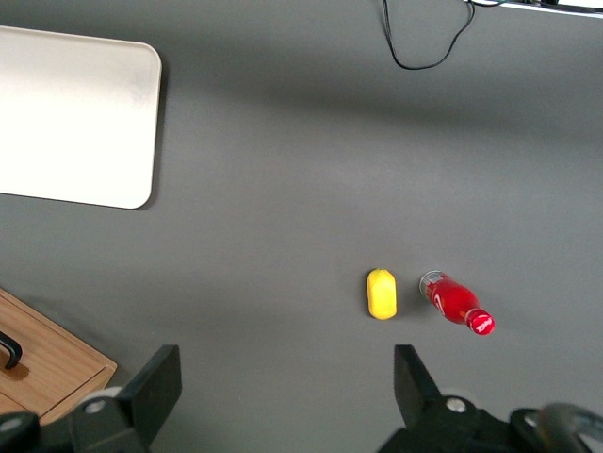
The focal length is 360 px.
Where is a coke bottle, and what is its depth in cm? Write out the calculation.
Location: (454, 302)
Endpoints: (445, 316), (470, 291)
Size in the image = √((470 - 445)² + (316 - 291)²) = 35 px
Real size ≈ 4.8 cm
Distance from the camera = focal length × real size / size in the image = 360 × 4.8 / 35 = 49.4 cm
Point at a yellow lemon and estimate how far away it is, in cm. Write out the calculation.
Location: (381, 293)
Endpoints: (381, 268), (381, 319)
Size in the image = 319 - 268 = 51 px
Real size ≈ 8.0 cm
Distance from the camera = focal length × real size / size in the image = 360 × 8.0 / 51 = 56.5 cm
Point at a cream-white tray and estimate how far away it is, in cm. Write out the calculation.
Location: (67, 123)
Endpoints: (66, 200), (82, 36)
Size in the image = √((82 - 66)² + (200 - 36)²) = 165 px
Real size ≈ 26.6 cm
Distance from the camera = focal length × real size / size in the image = 360 × 26.6 / 165 = 58.0 cm
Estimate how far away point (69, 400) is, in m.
0.512
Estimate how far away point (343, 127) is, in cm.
58.6
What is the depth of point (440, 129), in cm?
58.3
